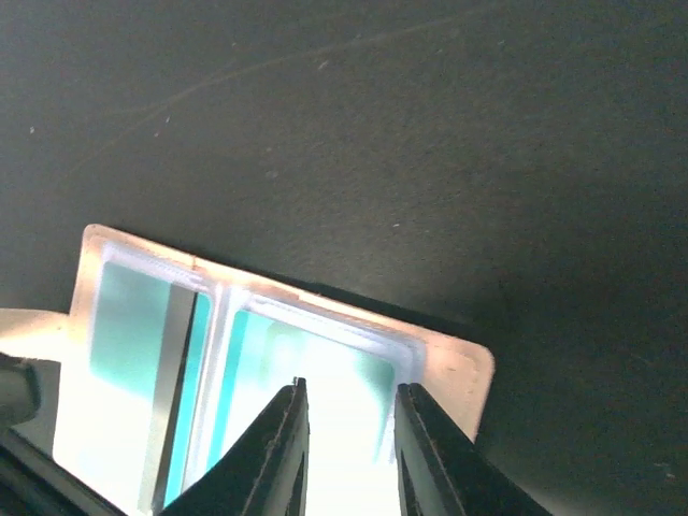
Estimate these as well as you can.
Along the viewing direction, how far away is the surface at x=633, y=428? 0.099 meters
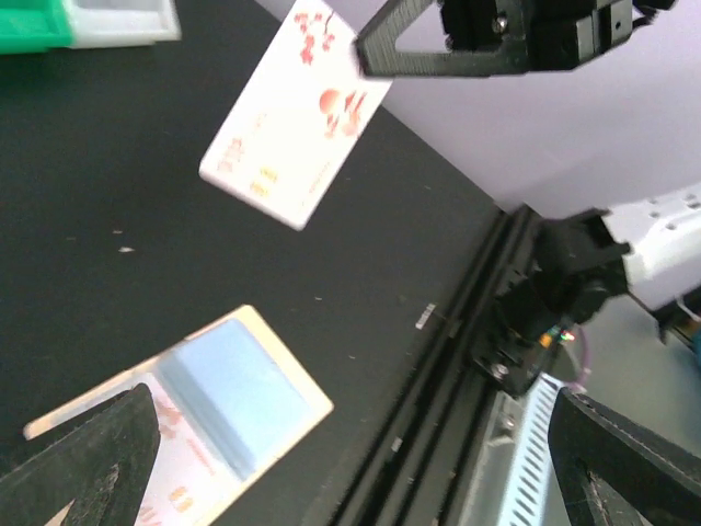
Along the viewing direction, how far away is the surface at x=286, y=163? 0.191 meters
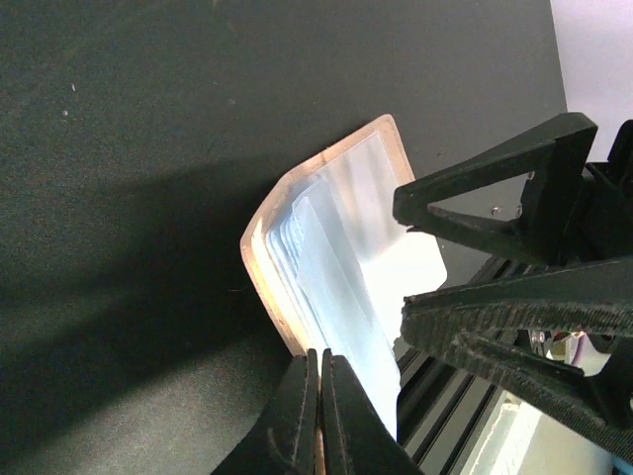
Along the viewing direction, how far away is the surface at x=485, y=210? 0.305 meters
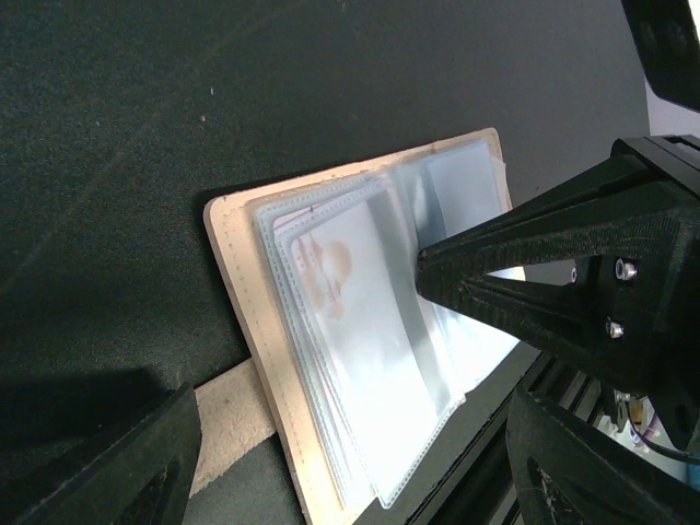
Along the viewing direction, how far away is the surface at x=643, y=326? 0.122 meters
